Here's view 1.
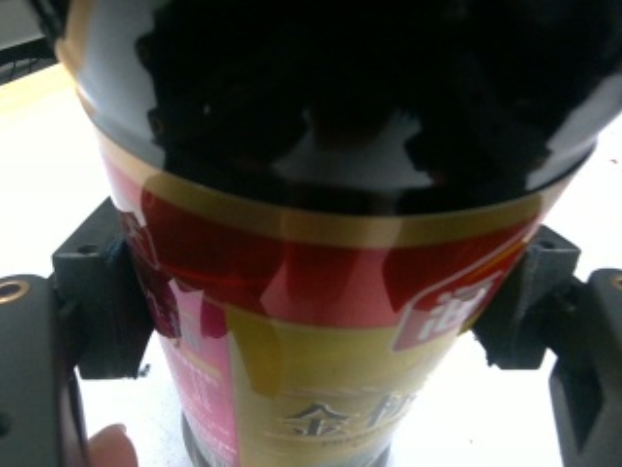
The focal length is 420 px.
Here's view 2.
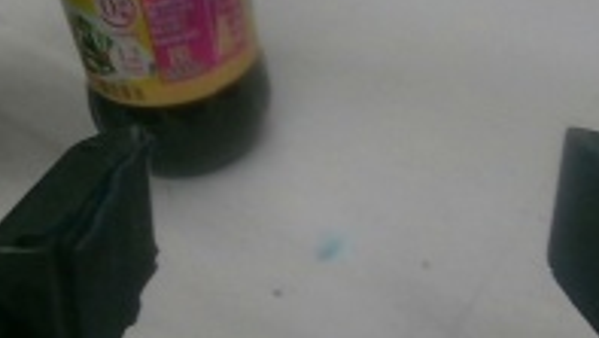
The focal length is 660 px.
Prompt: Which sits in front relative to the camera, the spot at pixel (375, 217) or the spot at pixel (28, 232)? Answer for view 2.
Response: the spot at pixel (28, 232)

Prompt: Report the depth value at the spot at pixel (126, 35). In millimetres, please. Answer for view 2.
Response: 195 millimeters

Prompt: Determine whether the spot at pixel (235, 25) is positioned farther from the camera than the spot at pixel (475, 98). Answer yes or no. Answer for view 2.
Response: no

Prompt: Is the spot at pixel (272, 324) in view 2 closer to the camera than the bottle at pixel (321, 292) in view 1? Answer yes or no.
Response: no

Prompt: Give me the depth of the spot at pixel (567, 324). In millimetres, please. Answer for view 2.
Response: 186 millimeters

